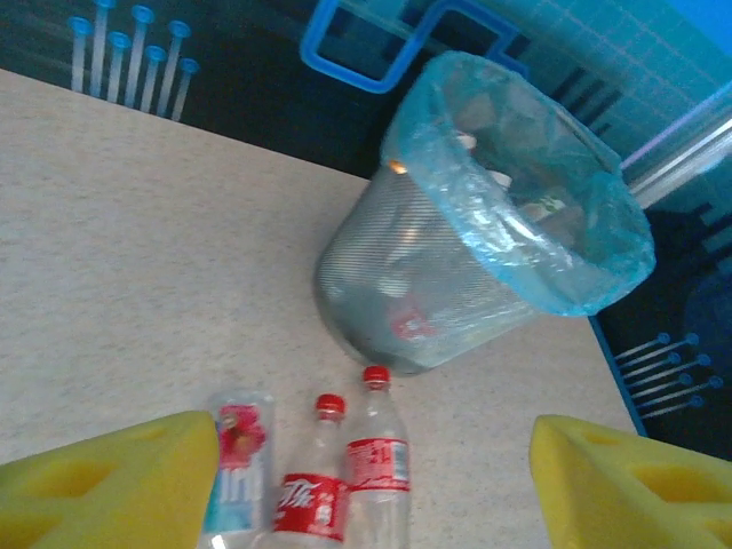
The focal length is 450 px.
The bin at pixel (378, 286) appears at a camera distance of 44.9 cm.
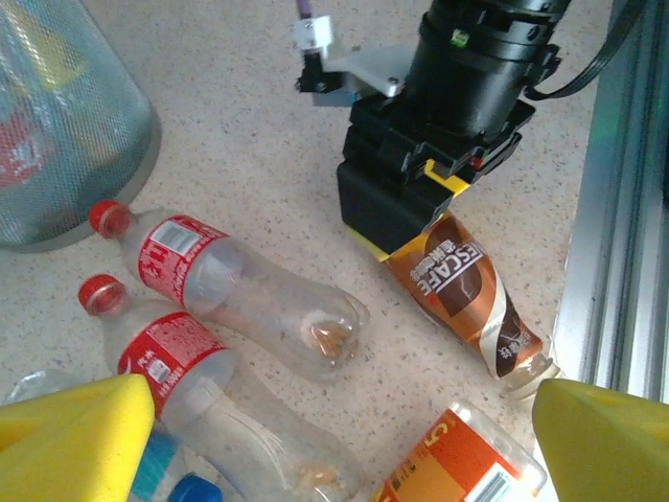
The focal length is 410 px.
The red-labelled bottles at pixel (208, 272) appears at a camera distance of 27.5 cm.
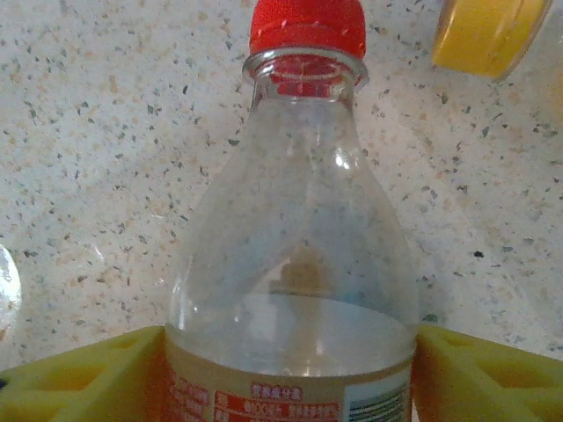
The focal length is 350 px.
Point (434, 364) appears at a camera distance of 7.5 cm.
